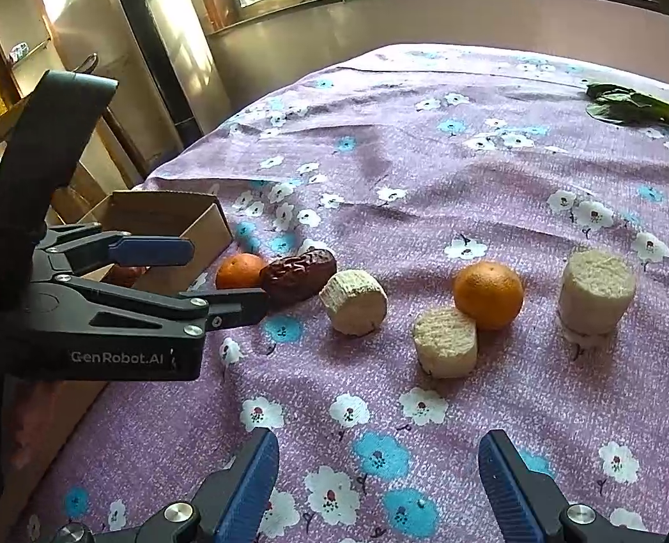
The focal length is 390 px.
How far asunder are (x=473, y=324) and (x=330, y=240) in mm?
124

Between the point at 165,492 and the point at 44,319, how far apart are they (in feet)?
0.358

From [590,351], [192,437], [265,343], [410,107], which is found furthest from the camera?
[410,107]

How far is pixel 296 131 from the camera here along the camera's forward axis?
434 millimetres

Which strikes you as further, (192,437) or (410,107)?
(410,107)

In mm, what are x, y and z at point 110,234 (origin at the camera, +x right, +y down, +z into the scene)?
(-131, -26, 203)

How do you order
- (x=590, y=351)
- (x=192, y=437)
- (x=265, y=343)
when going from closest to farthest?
(x=590, y=351) < (x=192, y=437) < (x=265, y=343)

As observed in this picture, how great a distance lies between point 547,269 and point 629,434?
9.9 centimetres

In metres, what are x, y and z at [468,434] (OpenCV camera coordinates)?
(0.054, 0.066, 0.143)

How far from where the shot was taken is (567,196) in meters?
0.222

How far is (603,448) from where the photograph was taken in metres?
0.118

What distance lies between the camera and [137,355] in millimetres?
125

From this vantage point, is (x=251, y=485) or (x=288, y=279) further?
(x=288, y=279)

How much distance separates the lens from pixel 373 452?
0.147 m

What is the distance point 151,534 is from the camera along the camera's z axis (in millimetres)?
61

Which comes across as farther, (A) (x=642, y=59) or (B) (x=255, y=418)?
(A) (x=642, y=59)

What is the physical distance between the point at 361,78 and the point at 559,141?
33.7cm

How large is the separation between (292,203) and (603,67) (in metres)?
0.509

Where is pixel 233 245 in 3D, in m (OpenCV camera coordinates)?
(-0.078, -0.022, 0.298)

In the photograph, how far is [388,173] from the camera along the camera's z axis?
0.981 feet

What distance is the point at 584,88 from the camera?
37.7cm

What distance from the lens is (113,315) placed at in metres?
0.128

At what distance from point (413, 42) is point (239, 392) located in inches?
56.23
